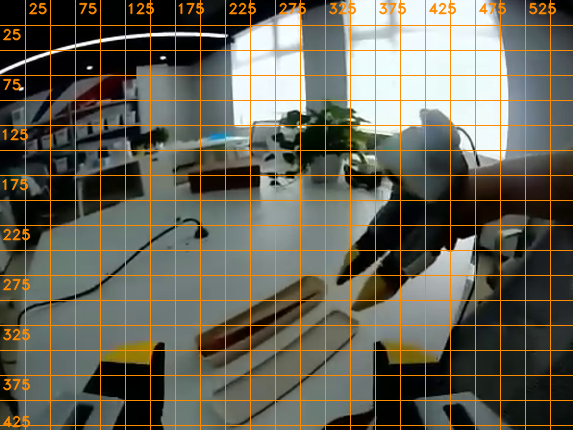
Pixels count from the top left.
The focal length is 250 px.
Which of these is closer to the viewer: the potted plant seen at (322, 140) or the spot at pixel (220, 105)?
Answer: The potted plant seen at (322, 140).
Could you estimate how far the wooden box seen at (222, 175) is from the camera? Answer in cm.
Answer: Approx. 100.9 centimeters.
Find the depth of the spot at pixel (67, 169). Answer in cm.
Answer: Approx. 375.5 centimeters.
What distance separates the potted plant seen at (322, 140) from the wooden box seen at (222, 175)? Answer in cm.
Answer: Approx. 44.2 centimeters.
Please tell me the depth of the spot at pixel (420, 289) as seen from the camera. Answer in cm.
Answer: Approx. 41.3 centimeters.
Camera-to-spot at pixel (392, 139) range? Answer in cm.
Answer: Approx. 21.1 centimeters.
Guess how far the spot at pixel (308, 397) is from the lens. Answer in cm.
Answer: Approx. 23.9 centimeters.
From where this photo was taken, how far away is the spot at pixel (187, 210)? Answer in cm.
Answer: Approx. 82.2 centimeters.
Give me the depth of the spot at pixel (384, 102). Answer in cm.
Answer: Approx. 231.4 centimeters.
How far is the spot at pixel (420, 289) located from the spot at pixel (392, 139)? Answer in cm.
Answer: Approx. 33.3 centimeters.
